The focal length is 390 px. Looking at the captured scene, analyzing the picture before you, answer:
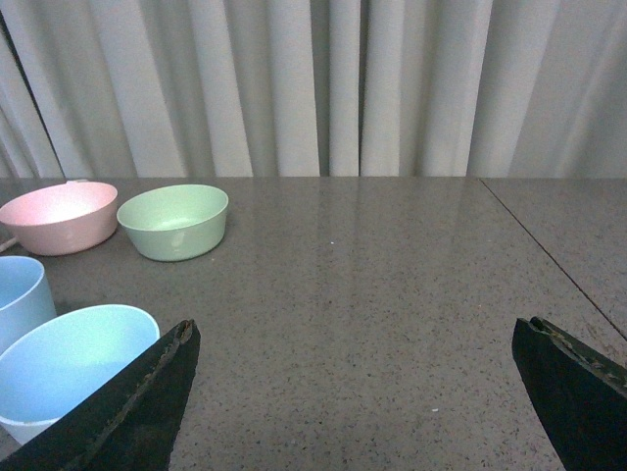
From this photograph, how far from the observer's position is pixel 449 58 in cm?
53.9

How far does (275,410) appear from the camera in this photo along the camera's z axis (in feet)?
0.840

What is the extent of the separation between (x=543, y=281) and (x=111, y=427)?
405mm

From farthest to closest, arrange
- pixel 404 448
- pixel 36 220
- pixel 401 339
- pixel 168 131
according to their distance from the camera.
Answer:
pixel 168 131 → pixel 36 220 → pixel 401 339 → pixel 404 448

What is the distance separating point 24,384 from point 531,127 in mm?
684

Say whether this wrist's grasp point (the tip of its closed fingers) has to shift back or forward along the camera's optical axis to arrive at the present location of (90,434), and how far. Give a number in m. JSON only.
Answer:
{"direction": "back", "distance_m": 0.039}

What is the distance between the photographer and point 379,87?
558 millimetres

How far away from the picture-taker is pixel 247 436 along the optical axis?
24.1 cm

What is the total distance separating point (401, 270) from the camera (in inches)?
15.58

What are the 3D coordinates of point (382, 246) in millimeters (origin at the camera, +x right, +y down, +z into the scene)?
(77, 7, 437)

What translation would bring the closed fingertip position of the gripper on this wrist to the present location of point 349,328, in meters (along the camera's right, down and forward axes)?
(0.021, 0.050, 0.223)

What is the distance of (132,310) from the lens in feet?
0.734

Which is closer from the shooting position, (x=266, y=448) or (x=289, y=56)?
(x=266, y=448)

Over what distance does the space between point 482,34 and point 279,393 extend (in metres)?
0.511

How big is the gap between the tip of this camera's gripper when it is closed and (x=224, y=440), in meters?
0.183

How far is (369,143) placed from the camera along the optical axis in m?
0.607

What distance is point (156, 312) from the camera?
0.343 metres

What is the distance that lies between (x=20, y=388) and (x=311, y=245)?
29.2cm

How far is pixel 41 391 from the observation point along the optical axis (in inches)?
8.38

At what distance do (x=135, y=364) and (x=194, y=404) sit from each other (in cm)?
20.7

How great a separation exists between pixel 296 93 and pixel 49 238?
36.4 cm

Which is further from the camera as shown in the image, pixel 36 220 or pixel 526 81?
pixel 526 81

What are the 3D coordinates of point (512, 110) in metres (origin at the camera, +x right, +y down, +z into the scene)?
(0.295, -0.192, 0.574)

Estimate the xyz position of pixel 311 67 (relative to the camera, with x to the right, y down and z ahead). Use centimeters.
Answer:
(-0.4, -24.5, 55.1)

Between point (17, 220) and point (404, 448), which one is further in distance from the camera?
point (17, 220)

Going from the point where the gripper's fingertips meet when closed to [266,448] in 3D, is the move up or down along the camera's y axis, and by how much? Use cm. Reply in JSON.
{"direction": "down", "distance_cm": 10.3}

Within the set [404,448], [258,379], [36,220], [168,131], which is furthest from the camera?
[168,131]
